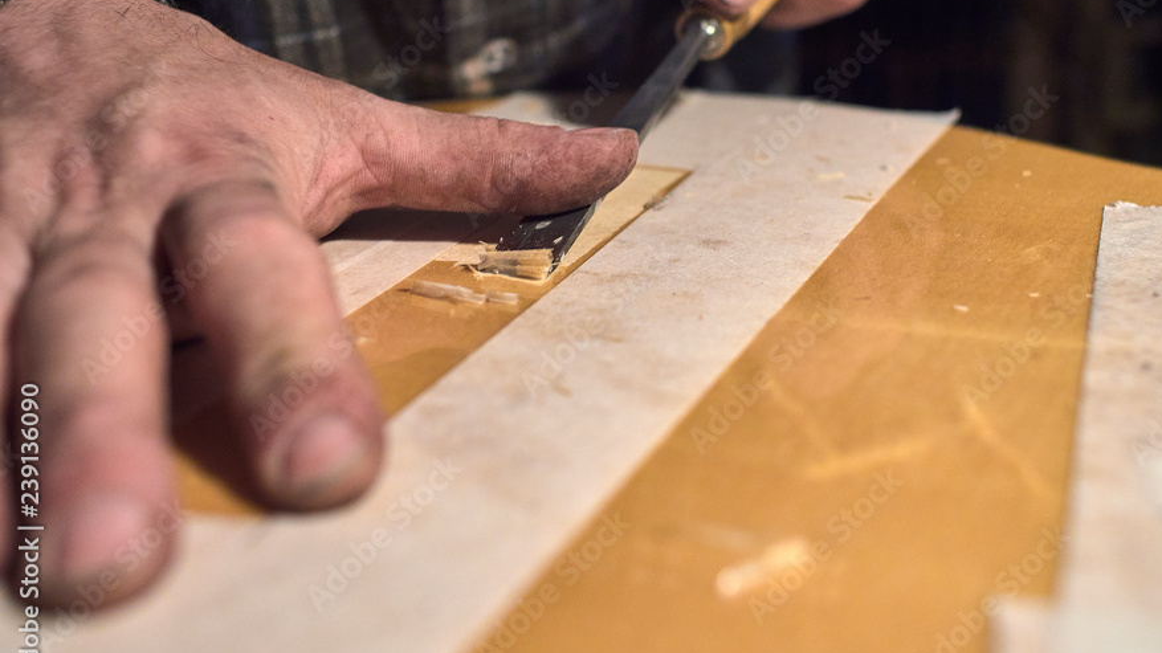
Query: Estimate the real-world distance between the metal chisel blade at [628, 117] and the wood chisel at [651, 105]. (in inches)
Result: Approximately 0.3 inches.
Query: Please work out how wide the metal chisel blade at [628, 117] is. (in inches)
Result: Approximately 0.9 inches.
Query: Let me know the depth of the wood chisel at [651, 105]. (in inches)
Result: Approximately 15.8 inches.
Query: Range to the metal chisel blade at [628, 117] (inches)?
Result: Approximately 15.6 inches.
